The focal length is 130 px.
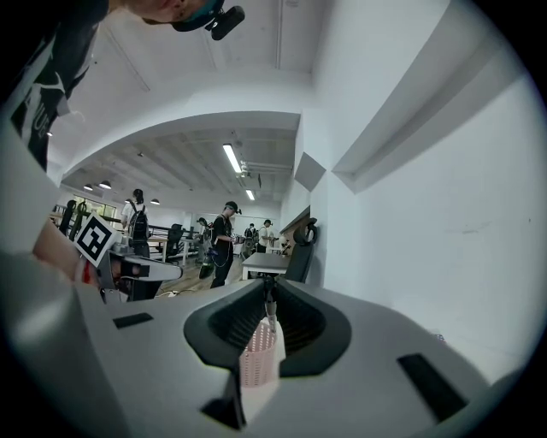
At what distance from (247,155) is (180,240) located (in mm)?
3094

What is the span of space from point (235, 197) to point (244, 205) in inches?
20.01

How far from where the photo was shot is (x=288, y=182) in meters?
3.83

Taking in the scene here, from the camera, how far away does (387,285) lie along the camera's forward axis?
0.41 meters

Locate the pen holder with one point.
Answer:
[257,358]

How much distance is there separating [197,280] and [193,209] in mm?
3137

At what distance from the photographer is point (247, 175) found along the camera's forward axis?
12.021 ft

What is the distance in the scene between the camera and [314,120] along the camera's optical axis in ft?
2.85

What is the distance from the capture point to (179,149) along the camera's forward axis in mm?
2977

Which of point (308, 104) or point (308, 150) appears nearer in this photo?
point (308, 150)

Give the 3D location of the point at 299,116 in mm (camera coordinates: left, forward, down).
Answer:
(-239, 1021, -942)

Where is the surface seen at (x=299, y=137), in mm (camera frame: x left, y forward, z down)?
(-228, 1035, -714)

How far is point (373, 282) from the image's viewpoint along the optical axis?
506 millimetres

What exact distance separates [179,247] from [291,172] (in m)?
3.88

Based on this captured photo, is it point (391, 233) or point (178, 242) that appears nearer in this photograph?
point (391, 233)

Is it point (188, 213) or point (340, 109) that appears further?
point (188, 213)

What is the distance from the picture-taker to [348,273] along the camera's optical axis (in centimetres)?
66.7

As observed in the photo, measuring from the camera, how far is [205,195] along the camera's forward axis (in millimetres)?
4693
